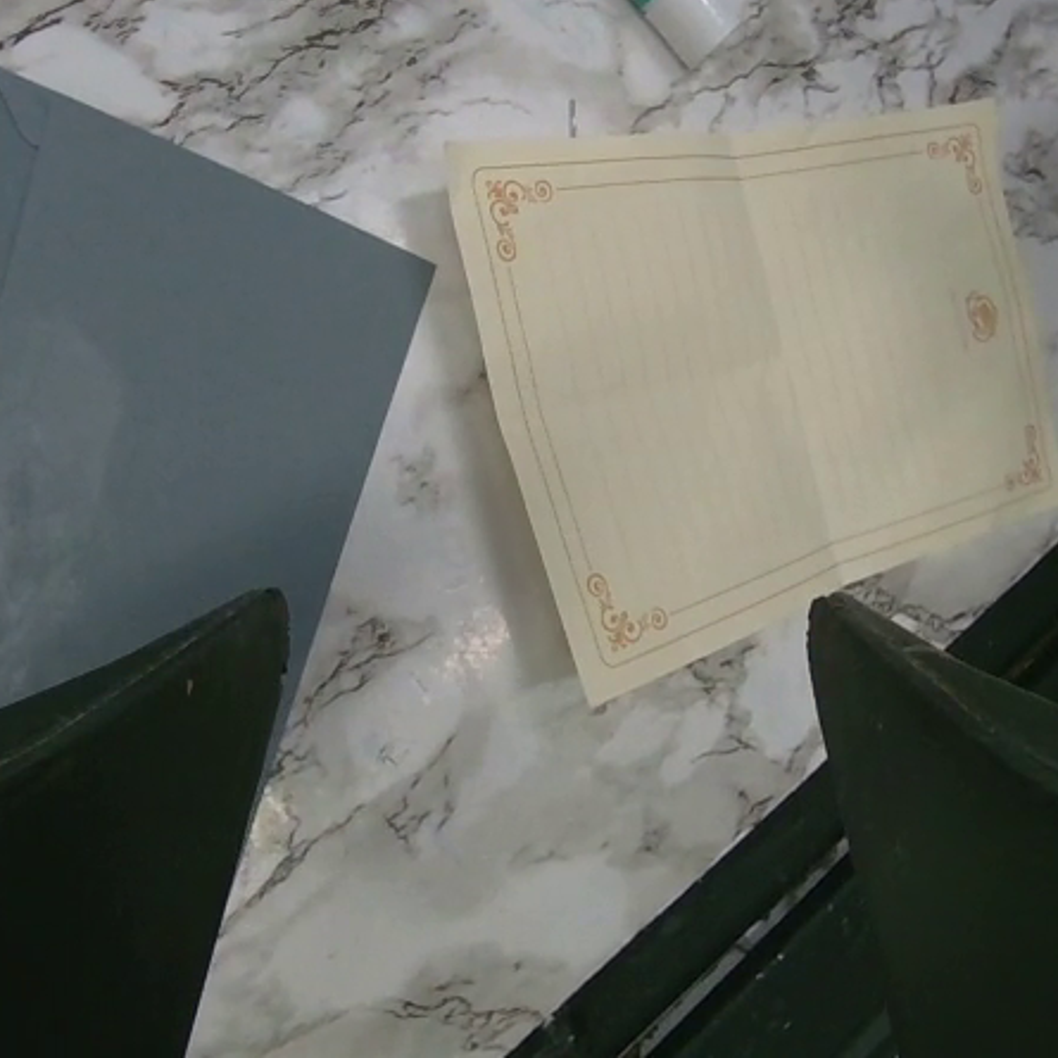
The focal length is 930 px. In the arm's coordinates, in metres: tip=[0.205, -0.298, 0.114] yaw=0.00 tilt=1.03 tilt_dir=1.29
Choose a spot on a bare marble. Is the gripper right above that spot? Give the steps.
Bare marble: at (469, 833)
Spot straight below the gripper: (398, 604)
Error right in the image ≈ 0.020 m
Error up in the image ≈ -0.060 m
Image right, in the arm's axes = (cos(yaw), sin(yaw)) = (cos(0.00), sin(0.00)) = (1.000, 0.000)
Image up, in the arm's axes = (-sin(yaw), cos(yaw)) = (0.000, 1.000)
Move = error right · image right + error up · image up = 0.020 · (1.000, 0.000) + (-0.060) · (0.000, 1.000) = (0.020, -0.060) m
Goal = tip + move = (0.205, -0.298) + (0.020, -0.060) = (0.225, -0.358) m
Length of the move = √(0.020² + (-0.060)²) = 0.063 m
Lined up (within 0.02 m)? 0.063 ≥ 0.02, so no
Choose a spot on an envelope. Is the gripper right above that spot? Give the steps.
Envelope: at (110, 367)
Spot straight below the gripper: (398, 604)
Error right in the image ≈ -0.069 m
Error up in the image ≈ 0.055 m
Image right, in the arm's axes = (cos(yaw), sin(yaw)) = (cos(0.00), sin(0.00)) = (1.000, 0.000)
Image up, in the arm's axes = (-sin(yaw), cos(yaw)) = (0.000, 1.000)
Move = error right · image right + error up · image up = -0.069 · (1.000, 0.000) + 0.055 · (0.000, 1.000) = (-0.069, 0.055) m
Goal = tip + move = (0.205, -0.298) + (-0.069, 0.055) = (0.136, -0.243) m
Length of the move = √((-0.069)² + 0.055²) = 0.088 m
Lined up (within 0.02 m)? 0.088 ≥ 0.02, so no
